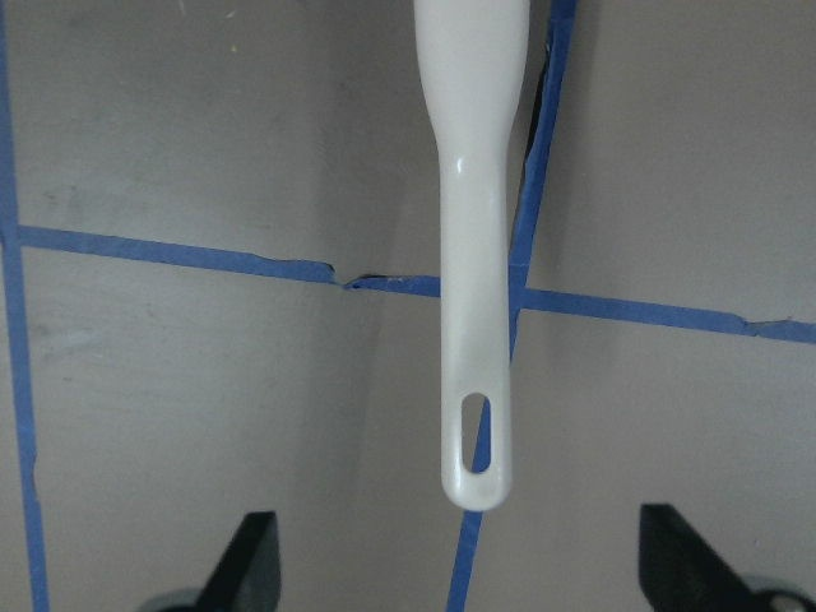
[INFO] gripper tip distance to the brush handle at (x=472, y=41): 14.9 cm
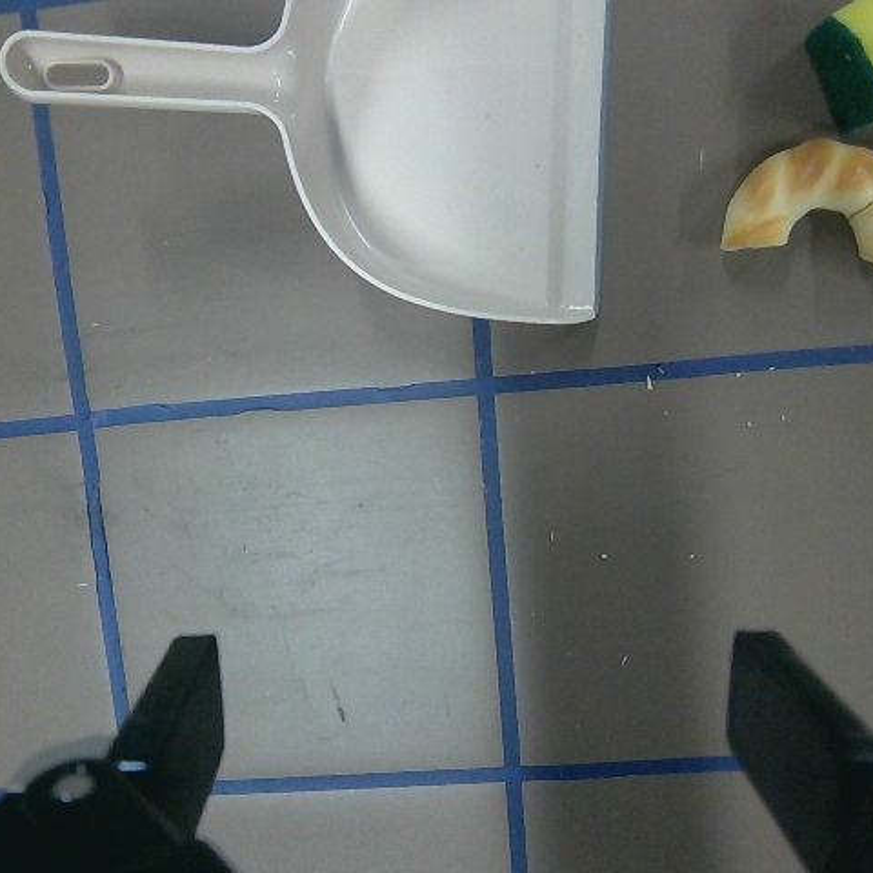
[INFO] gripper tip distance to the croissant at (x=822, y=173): 37.6 cm
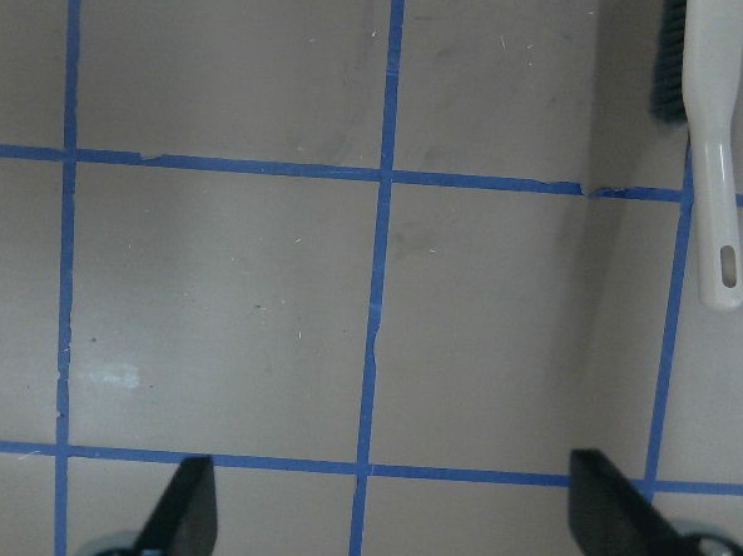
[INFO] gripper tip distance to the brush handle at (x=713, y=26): 39.2 cm
